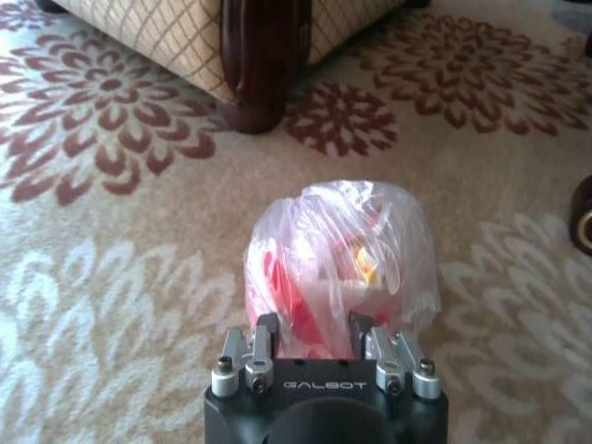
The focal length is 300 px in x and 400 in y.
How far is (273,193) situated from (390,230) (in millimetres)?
235

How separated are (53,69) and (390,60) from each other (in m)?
0.741

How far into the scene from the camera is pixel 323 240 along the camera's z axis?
21.6 centimetres

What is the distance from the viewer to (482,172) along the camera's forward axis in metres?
0.484

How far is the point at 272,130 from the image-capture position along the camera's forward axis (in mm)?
528

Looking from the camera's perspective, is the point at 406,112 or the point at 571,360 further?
the point at 406,112

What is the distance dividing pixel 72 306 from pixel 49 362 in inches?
1.85

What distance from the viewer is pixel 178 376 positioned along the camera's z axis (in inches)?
11.02

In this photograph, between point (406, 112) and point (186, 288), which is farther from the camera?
point (406, 112)

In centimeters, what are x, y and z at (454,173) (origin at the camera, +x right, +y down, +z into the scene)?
(24.5, -6.2, 47.8)

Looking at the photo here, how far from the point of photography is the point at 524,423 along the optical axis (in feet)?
0.881

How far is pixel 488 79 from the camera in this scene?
2.284 feet

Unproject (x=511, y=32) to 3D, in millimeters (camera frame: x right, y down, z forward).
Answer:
(621, -427, 885)

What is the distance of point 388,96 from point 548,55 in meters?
0.519

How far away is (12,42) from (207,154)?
1.937 ft

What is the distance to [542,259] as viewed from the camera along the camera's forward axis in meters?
0.381

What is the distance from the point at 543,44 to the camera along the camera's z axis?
0.842 meters

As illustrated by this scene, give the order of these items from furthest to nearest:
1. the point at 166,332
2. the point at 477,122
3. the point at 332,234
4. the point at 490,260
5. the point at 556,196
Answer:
the point at 477,122 → the point at 556,196 → the point at 490,260 → the point at 166,332 → the point at 332,234

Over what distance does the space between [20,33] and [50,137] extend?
1.357 ft

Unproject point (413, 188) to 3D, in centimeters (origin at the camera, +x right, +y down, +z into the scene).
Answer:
(16.9, -4.2, 45.3)

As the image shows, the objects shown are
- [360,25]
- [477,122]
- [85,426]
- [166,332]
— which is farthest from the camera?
[360,25]

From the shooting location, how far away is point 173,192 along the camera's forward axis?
1.386 feet

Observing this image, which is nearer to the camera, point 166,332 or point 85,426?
point 85,426
